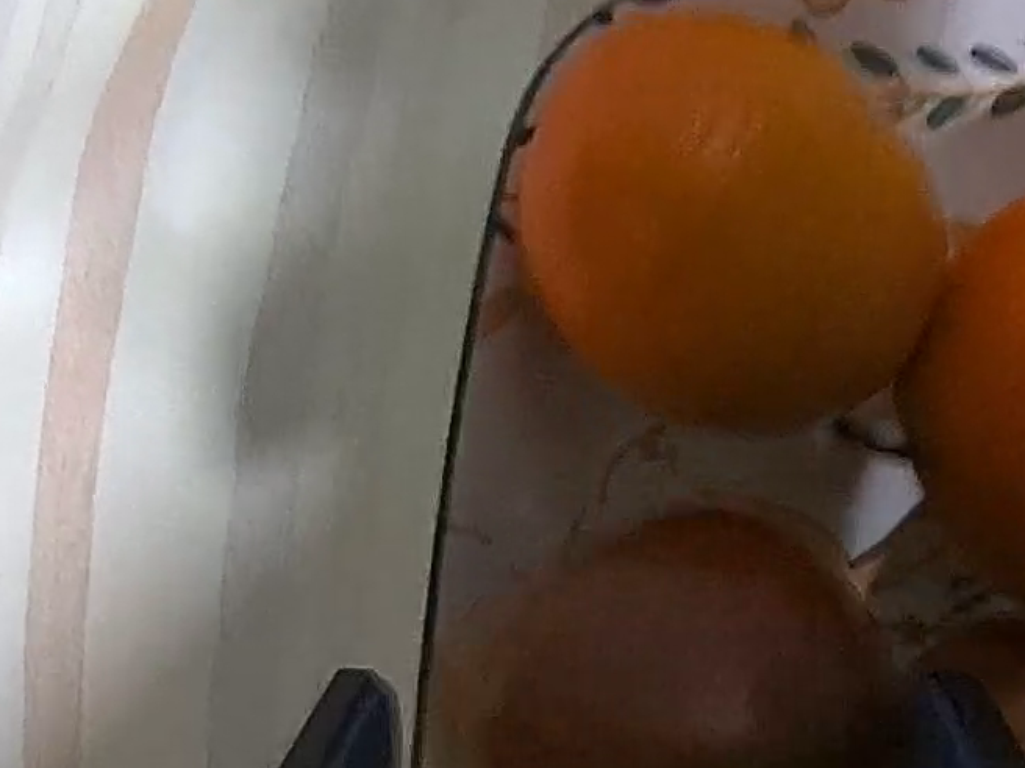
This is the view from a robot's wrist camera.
Relative to the camera, the small orange fruit at (733, 241) sits at a depth of 11.9 centimeters.
The span of the small orange fruit at (733, 241) from edge to edge is 5.3 centimeters.
